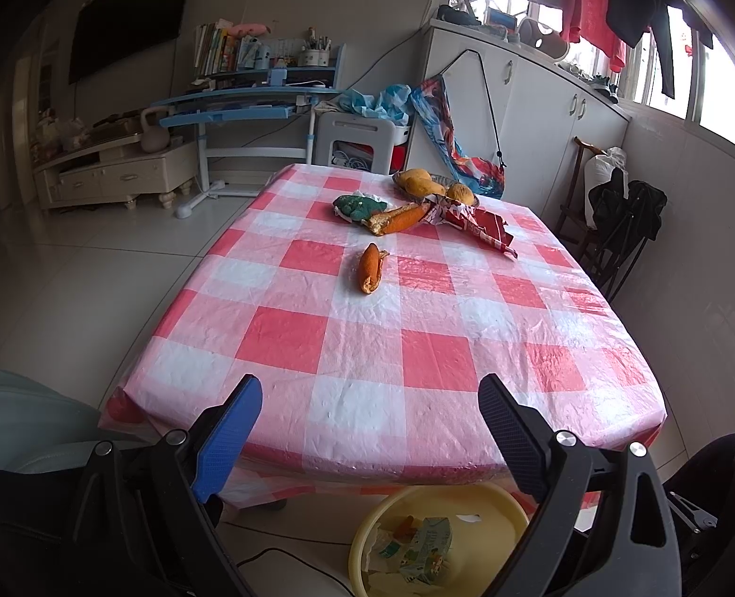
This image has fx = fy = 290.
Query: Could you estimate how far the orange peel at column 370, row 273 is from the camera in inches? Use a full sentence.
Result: The estimated depth of the orange peel at column 370, row 273 from the camera is 9.8 inches.
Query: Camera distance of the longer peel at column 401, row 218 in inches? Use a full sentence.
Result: The longer peel at column 401, row 218 has a depth from the camera of 13.1 inches.
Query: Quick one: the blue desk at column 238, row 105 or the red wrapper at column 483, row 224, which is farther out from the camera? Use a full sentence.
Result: Of the pair the red wrapper at column 483, row 224 and the blue desk at column 238, row 105, the one farther out is the blue desk.
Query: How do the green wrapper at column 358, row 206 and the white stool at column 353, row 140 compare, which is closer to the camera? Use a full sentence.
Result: From the camera's viewpoint, the closer of the green wrapper at column 358, row 206 and the white stool at column 353, row 140 is the green wrapper.
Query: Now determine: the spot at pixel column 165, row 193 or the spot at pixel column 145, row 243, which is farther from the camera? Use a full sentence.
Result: Of the spot at pixel column 165, row 193 and the spot at pixel column 145, row 243, the more remote from the camera is the spot at pixel column 165, row 193.
